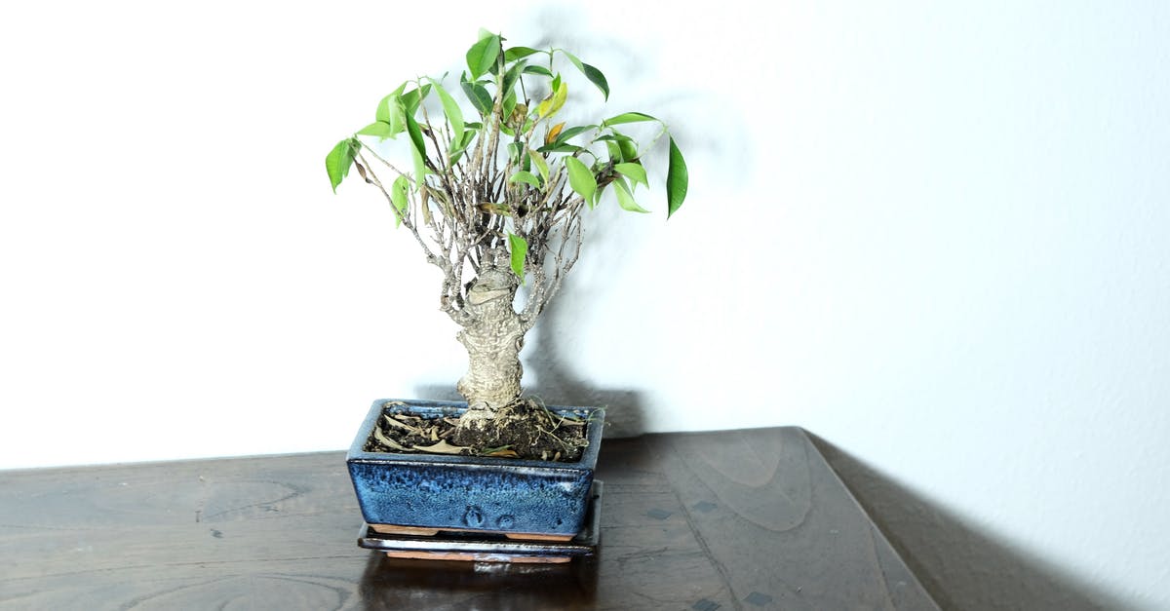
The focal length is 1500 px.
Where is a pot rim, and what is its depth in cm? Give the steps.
Pixel: (472, 460)
Edges: (355, 437), (601, 443)
Size in the image = √((601 - 355)² + (443 - 437)²) = 246 px
Real size ≈ 15.5 cm
Distance = focal length · real size / size in the image = 1500 · 15.5 / 246 = 94.5 cm
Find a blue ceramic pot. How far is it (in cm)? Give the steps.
Pixel: (472, 481)
Edges: (350, 475), (589, 488)
Size in the image = √((589 - 350)² + (488 - 475)²) = 239 px
Real size ≈ 14.7 cm
Distance = focal length · real size / size in the image = 1500 · 14.7 / 239 = 92.3 cm
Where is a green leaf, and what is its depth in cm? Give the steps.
Pixel: (675, 180)
Edges: (668, 218), (673, 137)
Size in the image = √((673 - 668)² + (218 - 137)²) = 81 px
Real size ≈ 5.0 cm
Distance = focal length · real size / size in the image = 1500 · 5.0 / 81 = 92.6 cm
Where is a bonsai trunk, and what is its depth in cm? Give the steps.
Pixel: (491, 344)
Edges: (481, 426), (497, 260)
Size in the image = √((497 - 481)² + (426 - 260)²) = 167 px
Real size ≈ 10.7 cm
Distance = focal length · real size / size in the image = 1500 · 10.7 / 167 = 96.1 cm
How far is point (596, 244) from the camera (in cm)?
105.9
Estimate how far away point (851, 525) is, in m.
1.01
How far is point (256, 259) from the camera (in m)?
1.02
